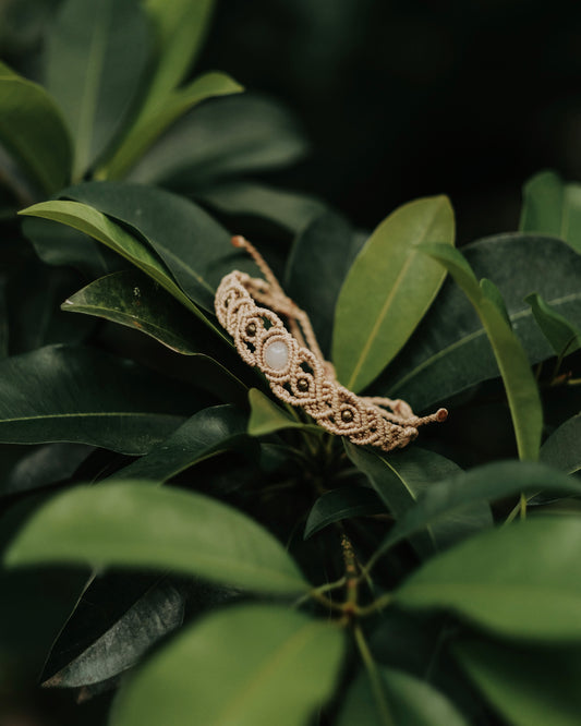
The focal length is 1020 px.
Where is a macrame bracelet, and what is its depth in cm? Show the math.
Position in the image: (304, 361)
Edges: (221, 282), (402, 446)
Size in the image = sqrt((402 - 221)^2 + (446 - 282)^2) = 244 px
Physical size: about 6.3 cm
Depth = focal length * physical size / size in the image = 1020 * 6.3 / 244 = 26.3 cm
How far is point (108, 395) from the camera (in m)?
0.260
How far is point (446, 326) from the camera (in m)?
0.276
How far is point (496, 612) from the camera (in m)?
0.187
